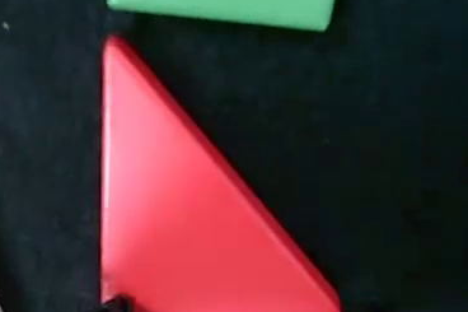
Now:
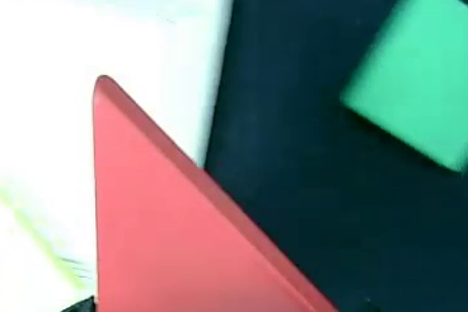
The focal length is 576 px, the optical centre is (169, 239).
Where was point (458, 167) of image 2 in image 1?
[325, 21]
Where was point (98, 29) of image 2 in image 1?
out of view
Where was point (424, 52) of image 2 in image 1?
out of view
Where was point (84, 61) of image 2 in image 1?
out of view
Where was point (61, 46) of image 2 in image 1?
out of view
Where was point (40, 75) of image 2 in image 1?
out of view
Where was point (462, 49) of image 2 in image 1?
out of view
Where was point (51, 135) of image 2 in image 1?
out of view
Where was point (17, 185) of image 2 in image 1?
out of view
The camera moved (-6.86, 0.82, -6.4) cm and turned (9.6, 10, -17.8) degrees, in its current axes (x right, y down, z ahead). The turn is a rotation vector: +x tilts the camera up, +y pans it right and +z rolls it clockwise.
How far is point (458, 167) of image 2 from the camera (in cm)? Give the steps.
Same point in image 1: (325, 21)
Lens distortion: small
Corrected for the turn = (325, 21) rotated by (-9.6, -10, 17.8) degrees = (258, 168)
Shift in x = 258 - 458 = -200 px
Pixels from centre = 258 - 169 = 89 px
Depth = (focal length * move right - pixels from centre * move ahead) / shift = (576 * (-6.86) - 89 * (-6.4)) / (-200) = (-3951.36 - (-569.6)) / (-200) = -3381.76 / (-200) = 16.9 cm
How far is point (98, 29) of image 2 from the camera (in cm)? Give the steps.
Same point in image 1: out of view, so can't triangulate
Depth: about 15.7 cm
